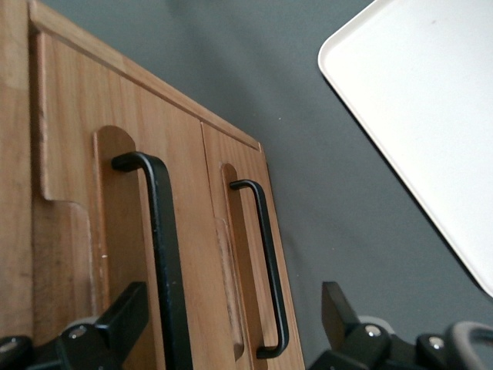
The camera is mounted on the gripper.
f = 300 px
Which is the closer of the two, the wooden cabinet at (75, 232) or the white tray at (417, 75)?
The wooden cabinet.
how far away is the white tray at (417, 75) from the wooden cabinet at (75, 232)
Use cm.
39 centimetres.
